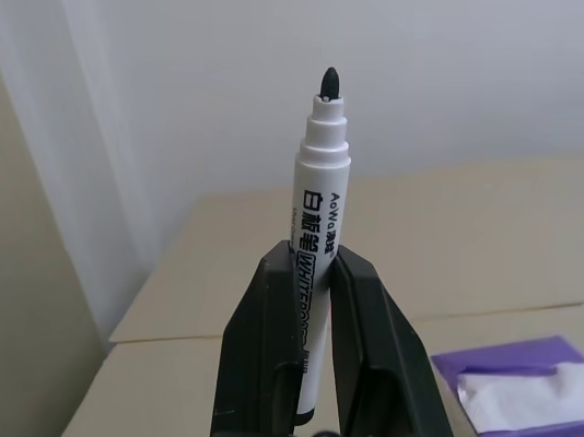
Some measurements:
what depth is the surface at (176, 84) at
Maybe 37.1 in.

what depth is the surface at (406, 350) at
Maybe 3.5 in.

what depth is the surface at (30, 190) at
Maybe 30.0 in.

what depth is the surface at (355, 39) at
Maybe 35.6 in.

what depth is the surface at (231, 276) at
Maybe 26.7 in.

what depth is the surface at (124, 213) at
Maybe 41.8 in.

